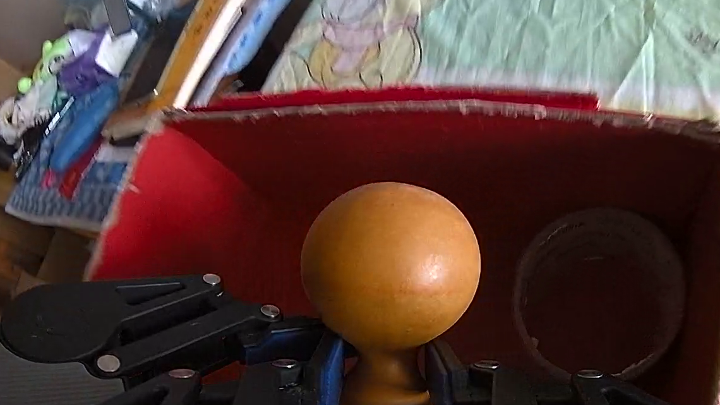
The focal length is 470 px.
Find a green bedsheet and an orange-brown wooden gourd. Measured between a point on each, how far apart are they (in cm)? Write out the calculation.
Green bedsheet: pixel (686, 9), depth ≈ 29.0 cm
Orange-brown wooden gourd: pixel (391, 259), depth ≈ 11.5 cm
Offset across the image ≈ 30.0 cm
Depth offset = 29.0 - 11.5 = 17.5 cm
Distance = √(offset across the image² + depth offset²) = √(30.0² + 17.5²) = 34.7 cm
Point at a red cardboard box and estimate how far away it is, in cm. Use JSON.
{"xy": [227, 186], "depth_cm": 31.0}
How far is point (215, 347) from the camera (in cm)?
14.1
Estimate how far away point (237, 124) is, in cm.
23.4
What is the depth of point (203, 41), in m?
0.471
